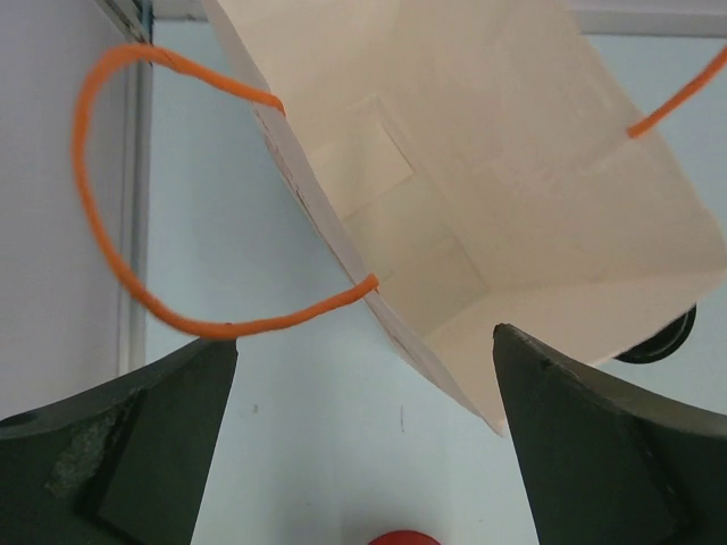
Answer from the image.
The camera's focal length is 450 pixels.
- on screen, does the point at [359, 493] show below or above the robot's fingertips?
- In the image, the point at [359, 493] is below the robot's fingertips.
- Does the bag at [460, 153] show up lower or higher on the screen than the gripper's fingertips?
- The bag at [460, 153] is higher in the photo.
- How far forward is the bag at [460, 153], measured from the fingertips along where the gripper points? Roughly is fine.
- 0.20 m.
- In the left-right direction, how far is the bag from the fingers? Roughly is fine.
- Maybe 0.07 m right.
